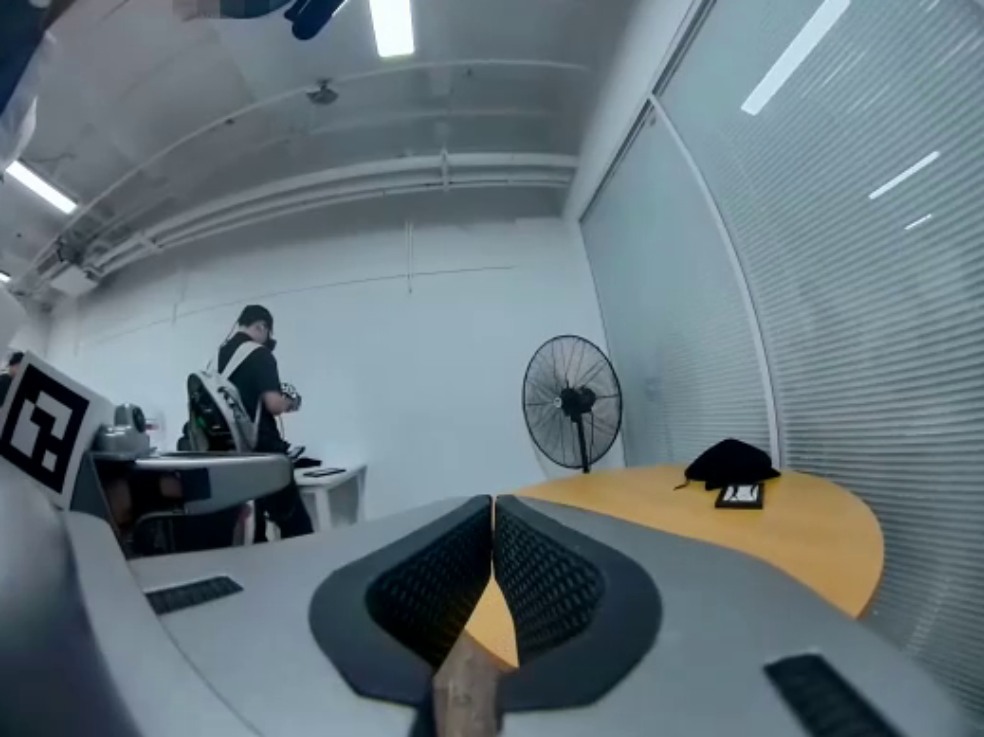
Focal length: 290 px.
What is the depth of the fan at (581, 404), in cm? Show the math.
True span: about 55.2 cm
Edges: (524, 404), (620, 404)
Apparent span = 620 - 524 = 96 px
Distance = focal length * true span / apparent span = 290 * 55.2 / 96 = 166.8 cm
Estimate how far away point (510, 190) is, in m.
2.342
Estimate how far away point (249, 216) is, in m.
1.693
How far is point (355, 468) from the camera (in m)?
1.645
